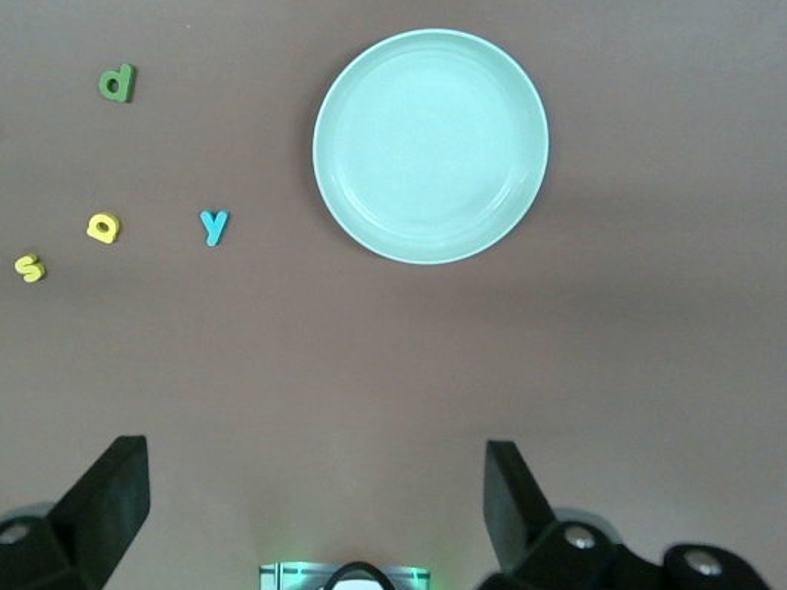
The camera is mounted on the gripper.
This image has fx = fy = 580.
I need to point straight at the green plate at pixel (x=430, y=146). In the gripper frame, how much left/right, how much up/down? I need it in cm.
7.7 centimetres to the right, then 10.5 centimetres up
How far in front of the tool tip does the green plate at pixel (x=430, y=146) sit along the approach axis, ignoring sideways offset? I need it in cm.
about 35.4 centimetres
